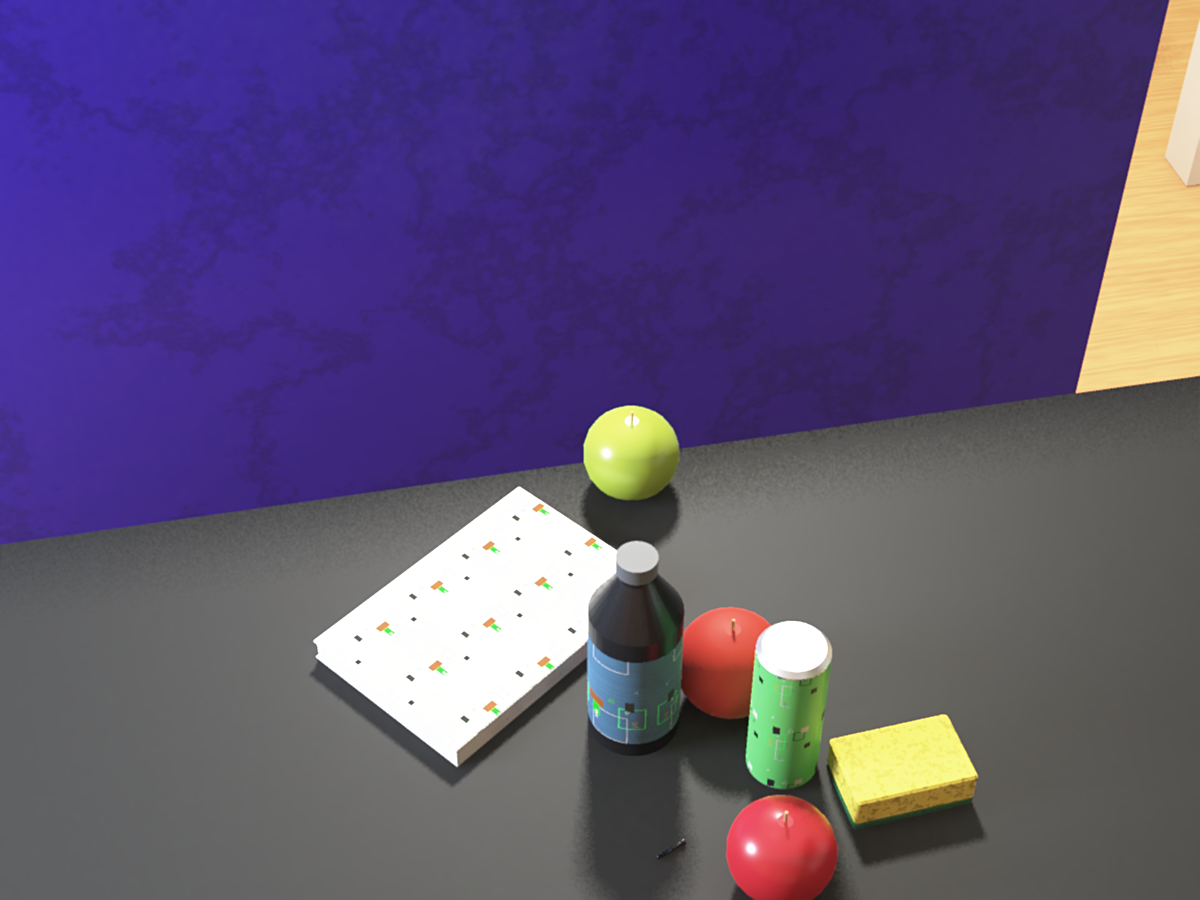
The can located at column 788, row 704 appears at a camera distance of 1.3 metres.
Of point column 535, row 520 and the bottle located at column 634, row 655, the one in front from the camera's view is the bottle located at column 634, row 655.
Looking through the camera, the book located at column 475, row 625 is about 1.5 metres away.
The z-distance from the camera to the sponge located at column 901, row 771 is 1.3 metres.
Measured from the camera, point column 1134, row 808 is 1.4 metres away.
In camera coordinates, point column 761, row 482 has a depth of 1.6 metres.
